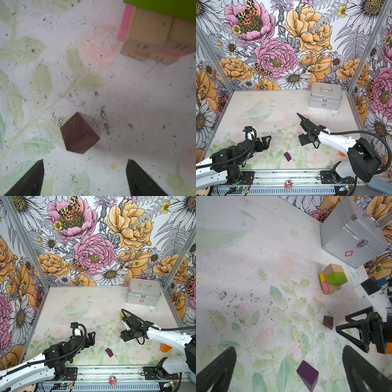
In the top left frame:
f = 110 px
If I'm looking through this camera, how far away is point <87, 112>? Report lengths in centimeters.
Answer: 12.5
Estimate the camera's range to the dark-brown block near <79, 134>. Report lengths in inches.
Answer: 4.3
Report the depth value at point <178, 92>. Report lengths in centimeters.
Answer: 12.5
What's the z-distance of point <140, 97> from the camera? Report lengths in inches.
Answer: 4.9
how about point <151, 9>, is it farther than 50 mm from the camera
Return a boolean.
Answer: true
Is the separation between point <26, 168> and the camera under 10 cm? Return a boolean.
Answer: false
